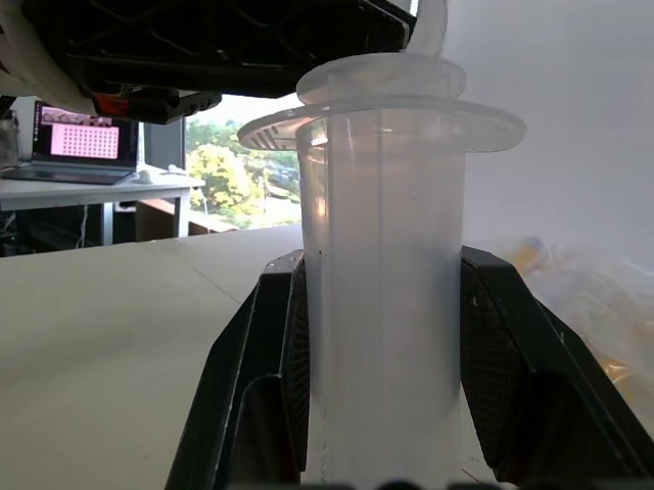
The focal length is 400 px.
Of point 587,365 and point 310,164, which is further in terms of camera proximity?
point 310,164

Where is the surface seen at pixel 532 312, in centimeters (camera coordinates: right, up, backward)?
(3.5, -1.1, -6.6)

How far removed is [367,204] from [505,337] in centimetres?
3.4

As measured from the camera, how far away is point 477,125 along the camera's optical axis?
0.269 feet

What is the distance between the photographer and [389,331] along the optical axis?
0.262 feet

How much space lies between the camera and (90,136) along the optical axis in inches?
38.83

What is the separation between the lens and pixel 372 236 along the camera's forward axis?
3.12 inches

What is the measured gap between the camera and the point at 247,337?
2.65 inches

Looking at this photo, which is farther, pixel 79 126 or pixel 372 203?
pixel 79 126

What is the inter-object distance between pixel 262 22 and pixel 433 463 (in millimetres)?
101

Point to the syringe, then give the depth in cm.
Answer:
[381, 297], 8.0 cm

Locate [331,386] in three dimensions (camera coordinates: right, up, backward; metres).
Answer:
(0.002, -0.030, -0.086)

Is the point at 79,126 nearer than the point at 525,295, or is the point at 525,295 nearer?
the point at 525,295

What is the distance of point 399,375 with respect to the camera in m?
0.08

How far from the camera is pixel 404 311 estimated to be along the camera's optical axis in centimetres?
7.9

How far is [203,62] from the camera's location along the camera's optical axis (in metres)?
0.09

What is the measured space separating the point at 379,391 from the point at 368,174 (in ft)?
0.14

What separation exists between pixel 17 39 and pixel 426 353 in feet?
0.43
